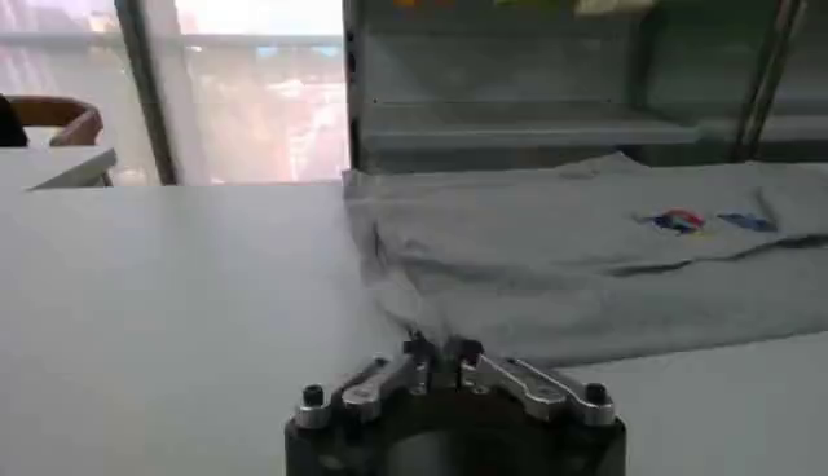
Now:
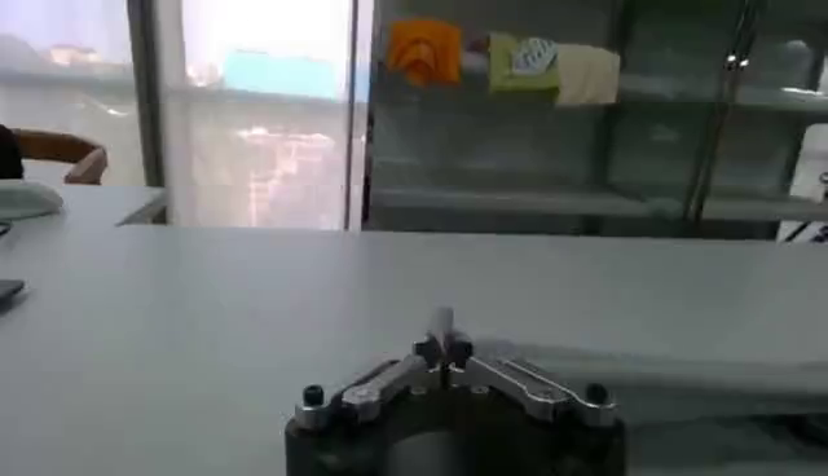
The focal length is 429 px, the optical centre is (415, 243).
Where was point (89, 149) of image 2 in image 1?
[80, 111]
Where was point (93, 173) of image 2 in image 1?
[84, 136]
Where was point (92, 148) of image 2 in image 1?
[83, 110]
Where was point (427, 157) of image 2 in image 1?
[437, 92]
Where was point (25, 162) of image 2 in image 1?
[27, 130]
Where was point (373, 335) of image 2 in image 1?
[259, 317]
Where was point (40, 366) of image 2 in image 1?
out of view
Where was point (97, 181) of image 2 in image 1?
[93, 144]
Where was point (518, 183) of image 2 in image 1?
[538, 114]
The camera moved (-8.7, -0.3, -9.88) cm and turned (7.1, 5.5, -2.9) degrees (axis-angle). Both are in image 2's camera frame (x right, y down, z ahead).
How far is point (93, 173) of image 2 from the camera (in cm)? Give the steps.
Match in image 1: (84, 136)
Lens distortion: small
Without the rotation = (84, 136) rotated by (-7.1, -5.5, 2.9) degrees = (28, 166)
Disparity in x = 28 - 93 = -65 px
Pixels from centre = 28 - 415 = -387 px
Depth = (focal length × move right - pixels from centre × move ahead) / disparity = (429 × (-8.7) - (-387) × (-9.88)) / (-65) = (-3732.3 - 3823.56) / (-65) = -7555.86 / (-65) = 116.2 cm
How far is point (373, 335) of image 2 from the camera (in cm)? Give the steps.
Match in image 1: (259, 317)
Lens distortion: small
Without the rotation = (259, 317) rotated by (-7.1, -5.5, 2.9) degrees = (200, 368)
Disparity in x = 200 - 373 = -173 px
Pixels from centre = 200 - 415 = -215 px
Depth = (focal length × move right - pixels from centre × move ahead) / disparity = (429 × (-8.7) - (-215) × (-9.88)) / (-173) = (-3732.3 - 2124.2) / (-173) = -5856.5 / (-173) = 33.9 cm
